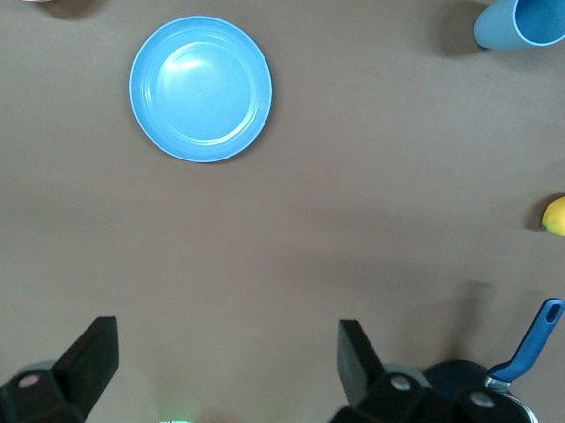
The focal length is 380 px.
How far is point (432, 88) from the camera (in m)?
0.549
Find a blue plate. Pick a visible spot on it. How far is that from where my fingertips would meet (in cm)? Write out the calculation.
Where the fingertips would meet: at (231, 328), depth ≈ 16.4 cm
Blue plate: at (200, 88), depth ≈ 54.1 cm
Forward = object depth − fingertip depth = 54.1 − 16.4 = 37.7 cm
Right of the fingertips ≈ -6.9 cm
Down from the fingertips ≈ -20.7 cm
Distance = √(forward² + right² + down²) = √(37.7² + (-6.9)² + (-20.7)²) = 43.6 cm
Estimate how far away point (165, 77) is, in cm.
53.6
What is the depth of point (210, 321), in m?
0.629
